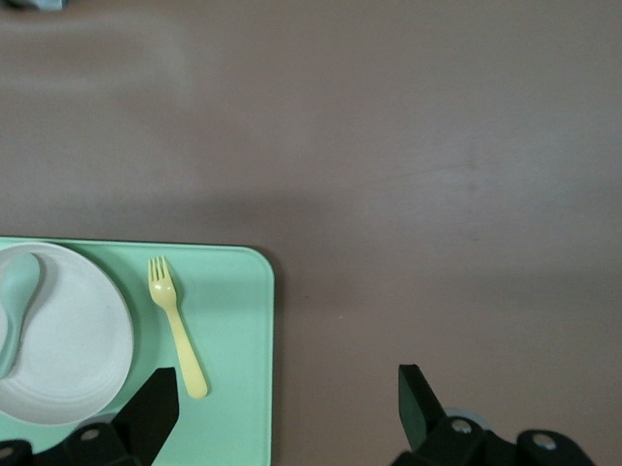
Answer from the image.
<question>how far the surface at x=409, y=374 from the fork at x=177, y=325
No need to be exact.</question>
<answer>about 319 millimeters</answer>
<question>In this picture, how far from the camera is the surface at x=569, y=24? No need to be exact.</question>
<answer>about 346 millimeters</answer>
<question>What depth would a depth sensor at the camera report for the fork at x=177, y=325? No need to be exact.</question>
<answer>about 397 millimeters</answer>
